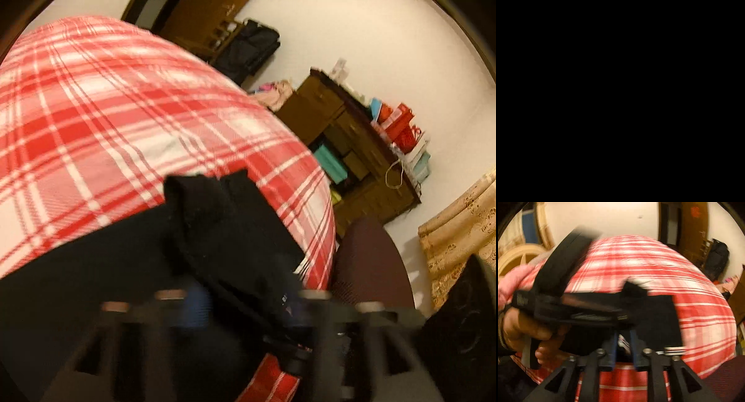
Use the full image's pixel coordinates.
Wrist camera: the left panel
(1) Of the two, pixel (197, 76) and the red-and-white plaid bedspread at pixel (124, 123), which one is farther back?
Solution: Probably pixel (197, 76).
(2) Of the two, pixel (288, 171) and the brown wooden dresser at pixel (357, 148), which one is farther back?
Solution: Probably the brown wooden dresser at pixel (357, 148).
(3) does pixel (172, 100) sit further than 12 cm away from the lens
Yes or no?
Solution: yes
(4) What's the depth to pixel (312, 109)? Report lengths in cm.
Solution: Maybe 106.2 cm.
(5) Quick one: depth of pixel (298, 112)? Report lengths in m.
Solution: It's about 1.125 m away.
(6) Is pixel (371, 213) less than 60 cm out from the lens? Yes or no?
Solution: no
